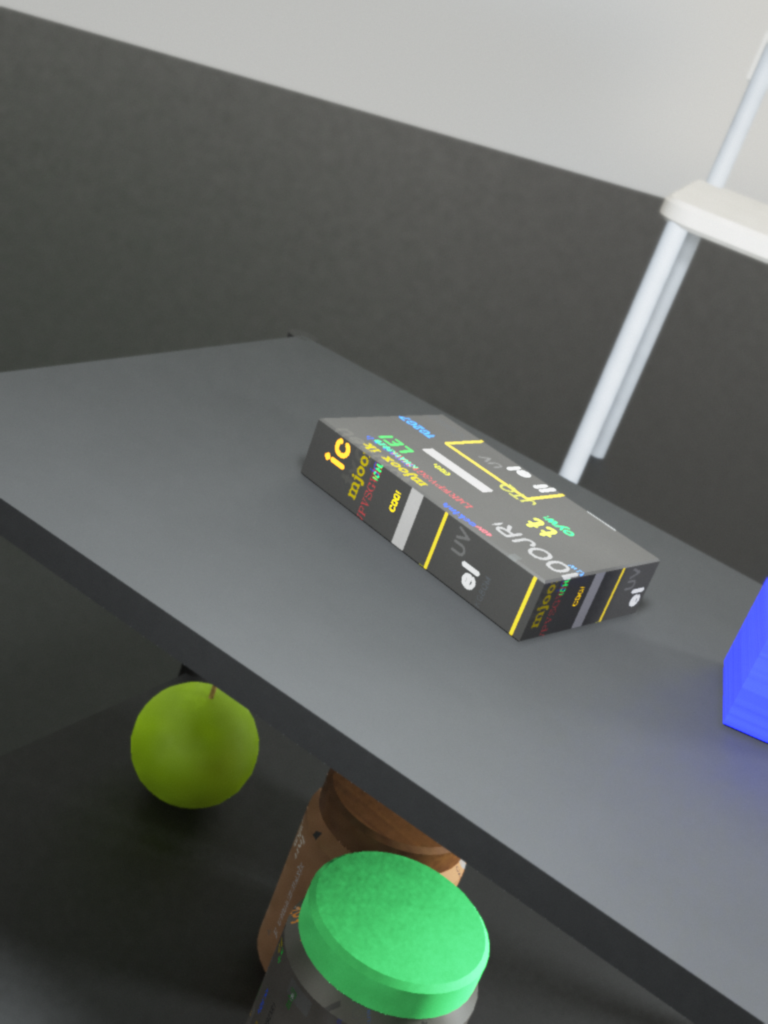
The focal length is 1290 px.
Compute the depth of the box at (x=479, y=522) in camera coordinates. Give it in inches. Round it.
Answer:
18
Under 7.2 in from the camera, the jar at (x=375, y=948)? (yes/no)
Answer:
No.
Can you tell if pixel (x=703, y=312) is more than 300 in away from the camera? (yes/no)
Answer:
No.
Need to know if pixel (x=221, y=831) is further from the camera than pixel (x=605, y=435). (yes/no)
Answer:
No.
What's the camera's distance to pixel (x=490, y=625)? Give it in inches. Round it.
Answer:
17
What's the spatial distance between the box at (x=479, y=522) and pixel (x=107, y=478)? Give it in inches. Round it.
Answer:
5
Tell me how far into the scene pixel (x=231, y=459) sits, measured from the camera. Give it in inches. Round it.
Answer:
19
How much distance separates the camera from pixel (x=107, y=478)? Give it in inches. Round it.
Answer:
17
